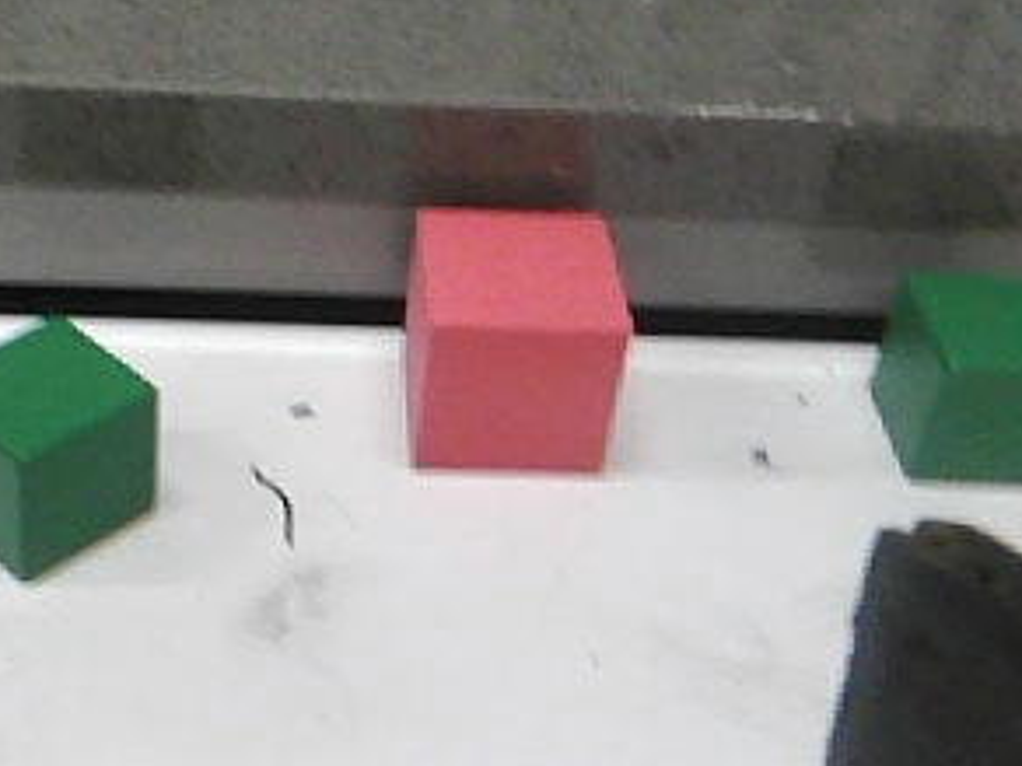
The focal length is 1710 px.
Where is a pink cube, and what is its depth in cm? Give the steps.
Pixel: (519, 313)
Edge pixels: (515, 465), (522, 214)
Span in the image = sqrt((522 - 515)^2 + (465 - 214)^2) = 251 px
Actual span: about 7.8 cm
Distance from the camera = focal length * actual span / span in the image = 1710 * 7.8 / 251 = 53.1 cm
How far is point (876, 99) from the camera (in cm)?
54.3
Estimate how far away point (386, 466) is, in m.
0.530
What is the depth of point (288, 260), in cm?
57.3
